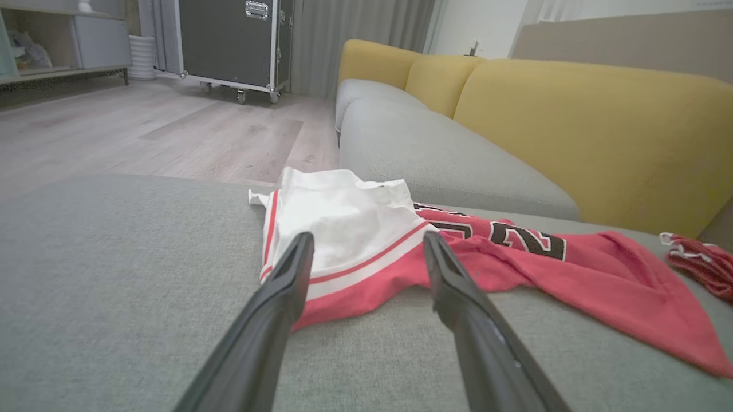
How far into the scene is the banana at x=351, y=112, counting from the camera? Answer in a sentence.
I don't see any banana in this image.
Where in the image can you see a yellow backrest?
x=572, y=126
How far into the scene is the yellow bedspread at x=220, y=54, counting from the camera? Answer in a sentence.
I don't see any yellow bedspread in this image.
